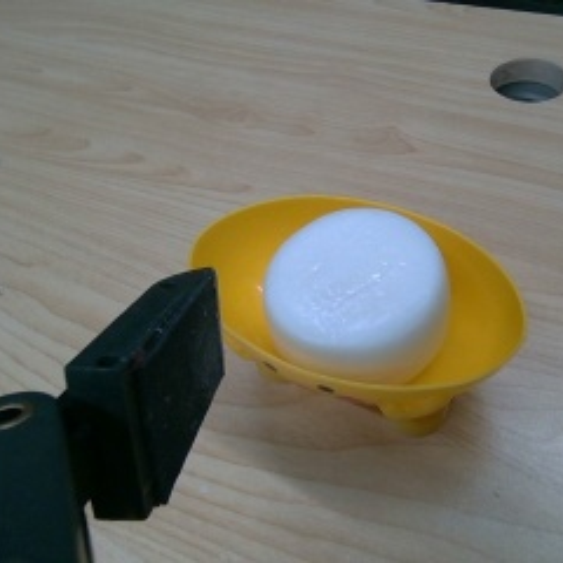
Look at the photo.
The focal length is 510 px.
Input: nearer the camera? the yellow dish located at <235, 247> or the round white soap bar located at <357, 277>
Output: The round white soap bar.
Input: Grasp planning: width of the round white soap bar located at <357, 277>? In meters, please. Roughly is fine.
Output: About 0.06 meters.
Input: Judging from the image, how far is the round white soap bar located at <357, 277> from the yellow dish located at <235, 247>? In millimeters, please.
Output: About 64 millimeters.
